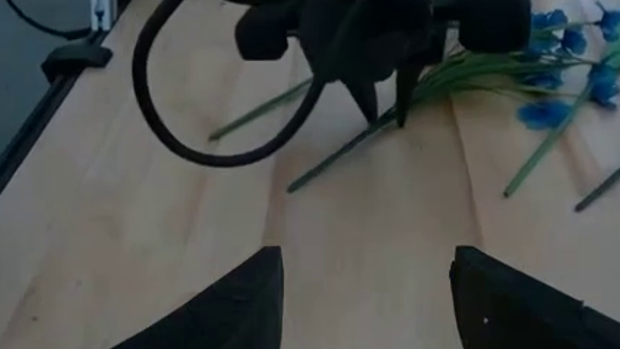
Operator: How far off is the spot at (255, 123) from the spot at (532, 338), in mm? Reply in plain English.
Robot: As the crow flies, the spot at (532, 338) to the spot at (255, 123) is 323 mm.
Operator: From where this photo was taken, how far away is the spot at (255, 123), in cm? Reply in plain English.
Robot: Looking through the camera, the spot at (255, 123) is about 37.6 cm away.
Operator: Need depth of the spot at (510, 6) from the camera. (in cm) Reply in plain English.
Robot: The depth of the spot at (510, 6) is 26.1 cm.
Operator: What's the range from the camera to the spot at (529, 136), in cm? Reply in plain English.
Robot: From where the picture was taken, the spot at (529, 136) is about 34.6 cm away.
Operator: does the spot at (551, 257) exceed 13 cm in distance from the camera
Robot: Yes.
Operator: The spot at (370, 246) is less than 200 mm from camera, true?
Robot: No.
